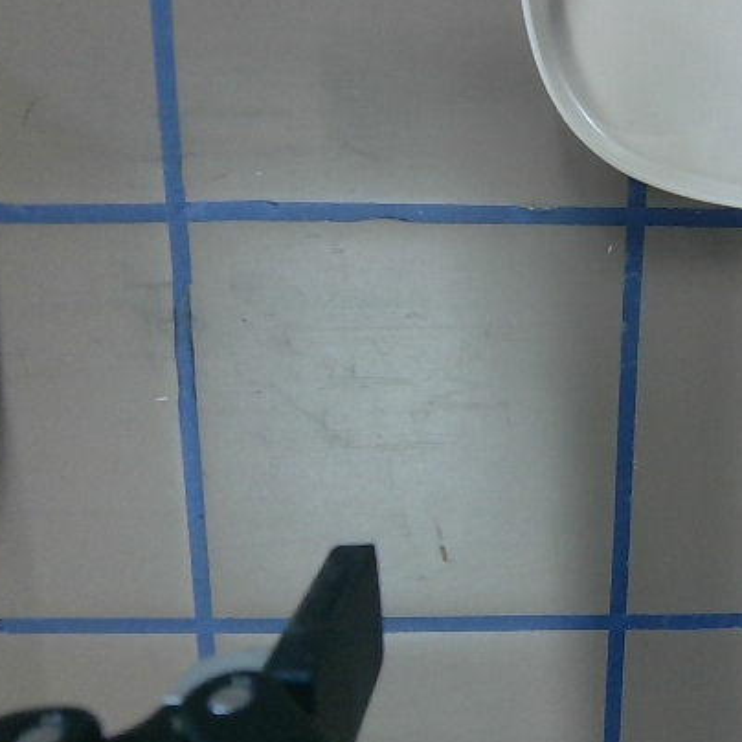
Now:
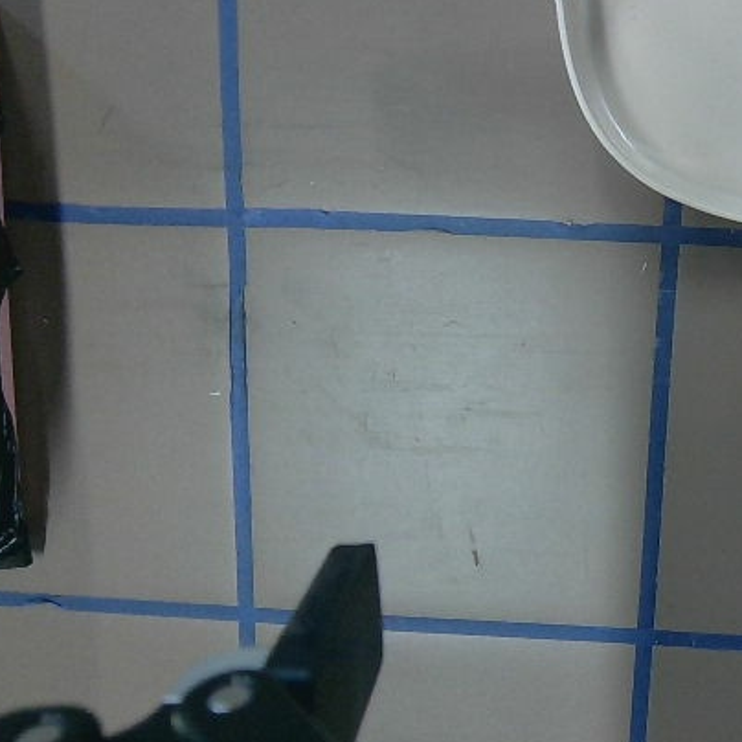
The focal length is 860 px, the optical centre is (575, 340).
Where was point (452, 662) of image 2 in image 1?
[425, 660]
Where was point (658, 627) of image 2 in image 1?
[630, 611]
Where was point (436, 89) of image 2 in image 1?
[387, 70]
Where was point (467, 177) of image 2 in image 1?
[423, 162]
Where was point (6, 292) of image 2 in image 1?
out of view
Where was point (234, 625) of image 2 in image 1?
[191, 637]
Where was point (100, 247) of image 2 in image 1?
[28, 248]
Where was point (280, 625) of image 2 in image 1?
[242, 634]
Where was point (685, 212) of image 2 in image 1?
[650, 193]
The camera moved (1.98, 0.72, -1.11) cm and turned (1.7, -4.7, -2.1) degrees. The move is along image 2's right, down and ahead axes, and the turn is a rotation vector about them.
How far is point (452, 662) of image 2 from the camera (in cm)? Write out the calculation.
In image 1: (425, 660)
Lens distortion: small
Without the rotation = (425, 660) rotated by (-1.7, 4.7, 2.1) degrees = (483, 681)
Shift in x = 483 - 452 = 31 px
Pixels from centre = 483 - 575 = -92 px
Depth = (focal length × move right - pixels from centre × move ahead) / shift = (860 × 1.98 - (-92) × (-1.11)) / 31 = (1702.8 - 102.12) / 31 = 1600.68 / 31 = 51.6 cm
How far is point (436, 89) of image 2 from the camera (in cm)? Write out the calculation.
In image 1: (387, 70)
Lens distortion: small
Without the rotation = (387, 70) rotated by (-1.7, 4.7, 2.1) degrees = (470, 96)
Shift in x = 470 - 436 = 34 px
Pixels from centre = 470 - 575 = -105 px
Depth = (focal length × move right - pixels from centre × move ahead) / shift = (860 × 1.98 - (-105) × (-1.11)) / 34 = (1702.8 - 116.55) / 34 = 1586.25 / 34 = 46.7 cm
